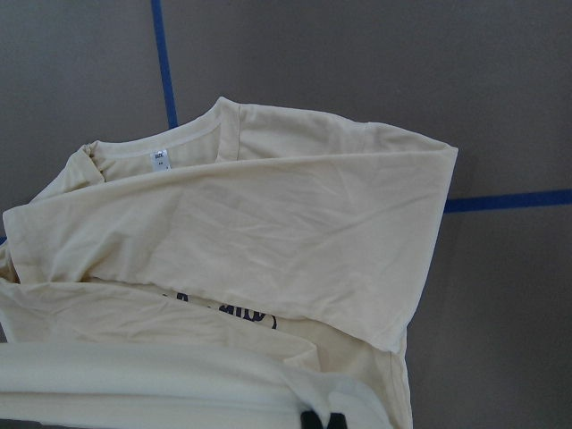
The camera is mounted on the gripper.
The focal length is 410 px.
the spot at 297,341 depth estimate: 0.364 meters
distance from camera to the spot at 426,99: 0.304 meters
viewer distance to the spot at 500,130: 0.289 meters
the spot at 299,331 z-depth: 0.362 meters
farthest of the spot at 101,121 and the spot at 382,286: the spot at 101,121
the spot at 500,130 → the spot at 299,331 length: 0.225 meters
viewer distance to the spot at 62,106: 0.438 meters
